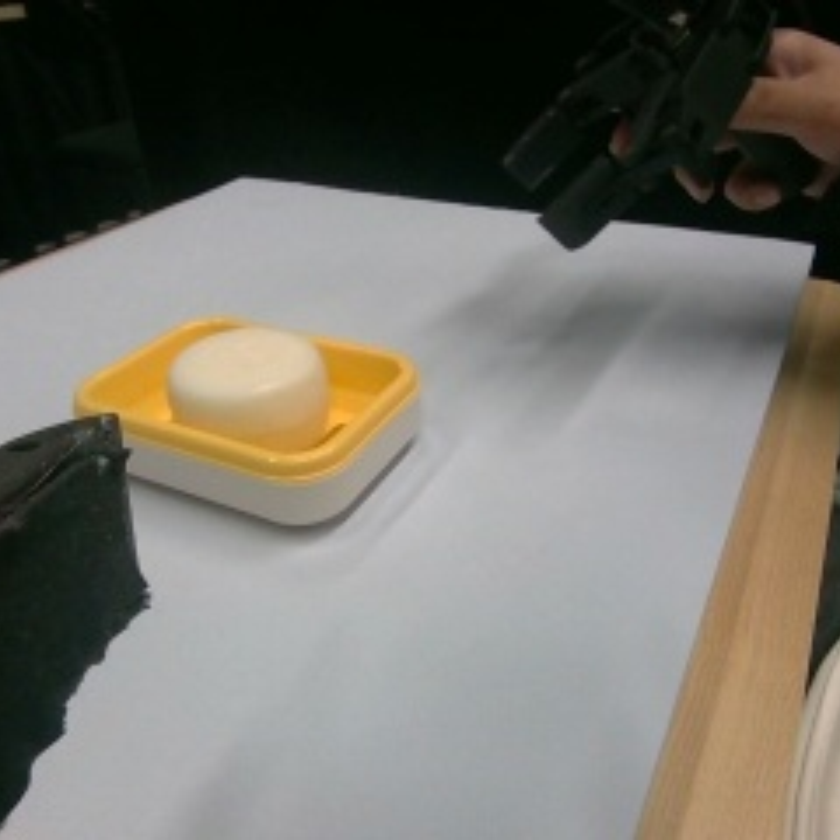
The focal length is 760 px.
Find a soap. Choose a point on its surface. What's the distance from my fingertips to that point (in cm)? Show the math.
Where the fingertips would meet: at (502, 464), depth: about 11.2 cm
Soap: at (250, 379), depth: about 29.3 cm
Ahead = object depth - fingertip depth = 29.3 - 11.2 = 18.1 cm
Right of the fingertips: about -8.0 cm
Down from the fingertips: about -2.2 cm
Total distance = sqrt(ahead^2 + right^2 + down^2) = sqrt(18.1^2 + (-8.0)^2 + (-2.2)^2) = 19.9 cm
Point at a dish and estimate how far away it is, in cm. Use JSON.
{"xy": [271, 474], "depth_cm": 26.9}
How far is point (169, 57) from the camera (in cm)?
108.2
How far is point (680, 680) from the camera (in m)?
0.221
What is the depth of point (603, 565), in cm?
26.6
